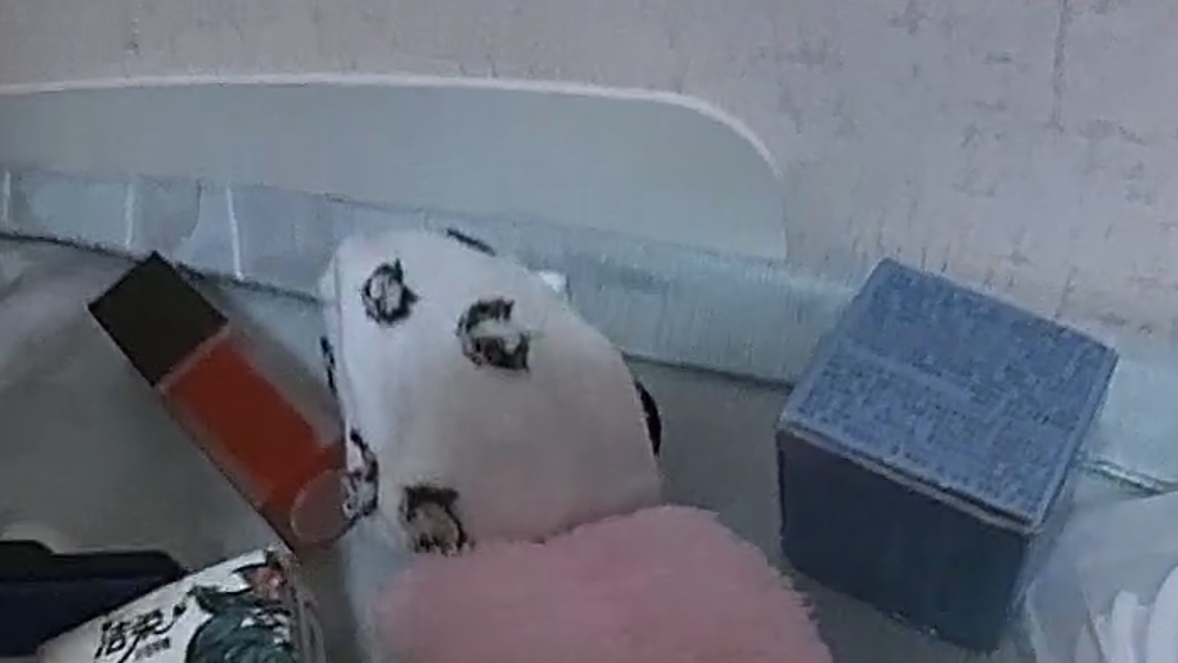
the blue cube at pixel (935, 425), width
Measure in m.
0.037 meters
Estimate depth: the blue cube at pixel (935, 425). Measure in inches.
5.0 inches
